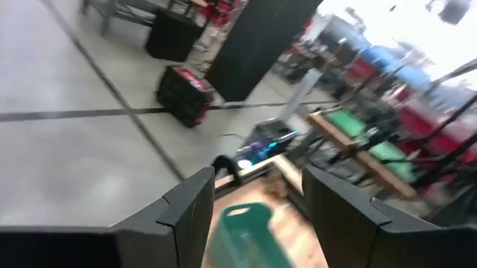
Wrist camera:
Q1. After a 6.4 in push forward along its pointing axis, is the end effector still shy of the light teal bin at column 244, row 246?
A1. yes

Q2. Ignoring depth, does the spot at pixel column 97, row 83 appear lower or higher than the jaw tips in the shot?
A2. higher

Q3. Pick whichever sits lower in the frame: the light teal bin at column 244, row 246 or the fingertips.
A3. the light teal bin at column 244, row 246

